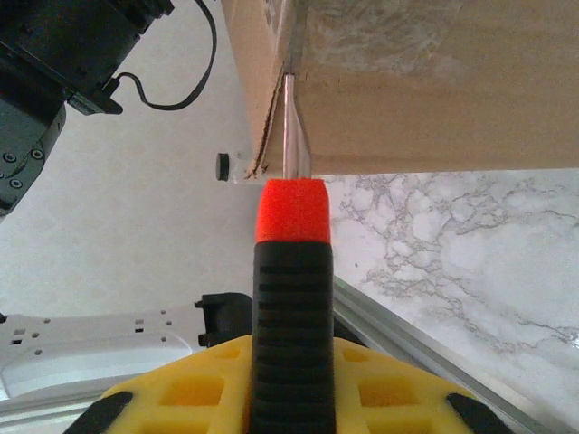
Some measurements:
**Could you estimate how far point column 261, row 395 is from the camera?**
approx. 6.1 centimetres

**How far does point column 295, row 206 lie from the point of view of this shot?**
approx. 7.0 centimetres

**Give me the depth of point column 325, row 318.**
approx. 6.5 centimetres

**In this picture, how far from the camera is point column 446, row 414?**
approx. 6.1 centimetres

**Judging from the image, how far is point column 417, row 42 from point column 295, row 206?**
approx. 6.6 centimetres

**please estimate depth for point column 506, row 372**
approx. 21.2 centimetres

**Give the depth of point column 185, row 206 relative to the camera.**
approx. 67.6 centimetres

